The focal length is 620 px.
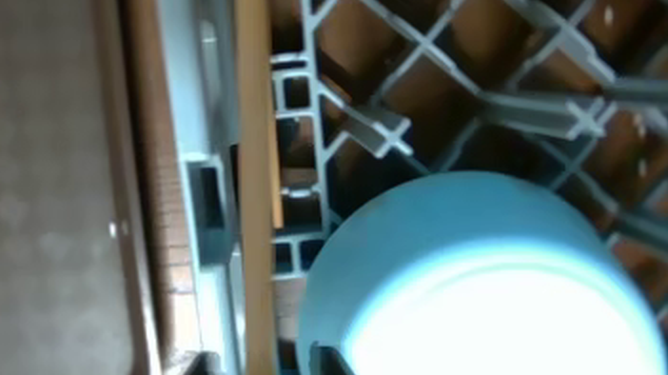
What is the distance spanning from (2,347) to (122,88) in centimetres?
13.2

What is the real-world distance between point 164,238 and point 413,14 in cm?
14.1

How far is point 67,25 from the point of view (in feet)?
0.804

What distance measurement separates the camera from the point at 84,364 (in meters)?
0.272

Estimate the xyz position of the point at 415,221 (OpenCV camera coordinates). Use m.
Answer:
(0.025, 0.011, 0.198)

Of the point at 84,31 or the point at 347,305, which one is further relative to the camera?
the point at 84,31

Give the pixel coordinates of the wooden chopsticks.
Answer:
(252, 86)

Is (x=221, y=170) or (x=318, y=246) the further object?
(x=318, y=246)

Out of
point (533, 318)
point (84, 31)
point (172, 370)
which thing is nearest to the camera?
point (533, 318)

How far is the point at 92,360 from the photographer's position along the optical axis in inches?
10.69

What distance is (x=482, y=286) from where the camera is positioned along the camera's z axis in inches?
7.05

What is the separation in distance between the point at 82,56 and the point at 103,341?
127mm

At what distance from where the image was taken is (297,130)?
25.6 cm

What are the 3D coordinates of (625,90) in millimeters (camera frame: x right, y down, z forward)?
(109, -37, 249)

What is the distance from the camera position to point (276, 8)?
0.243 metres

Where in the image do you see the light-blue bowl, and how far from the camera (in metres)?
[490, 351], 0.181 metres

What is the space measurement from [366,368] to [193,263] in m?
0.058

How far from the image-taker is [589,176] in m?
0.276

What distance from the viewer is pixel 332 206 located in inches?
10.06
